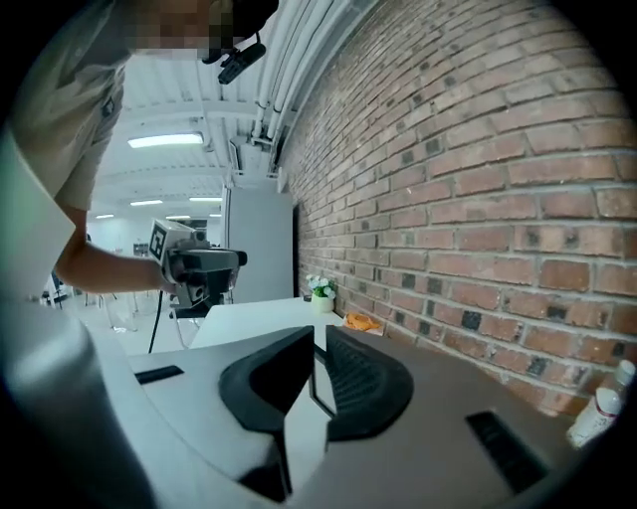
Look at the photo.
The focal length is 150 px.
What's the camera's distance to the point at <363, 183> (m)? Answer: 0.541
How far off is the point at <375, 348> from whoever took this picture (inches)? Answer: 3.0
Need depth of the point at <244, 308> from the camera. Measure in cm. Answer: 74.2
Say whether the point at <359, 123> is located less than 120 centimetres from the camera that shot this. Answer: Yes
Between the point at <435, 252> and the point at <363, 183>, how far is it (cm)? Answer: 36.6
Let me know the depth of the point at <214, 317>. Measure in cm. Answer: 60.7
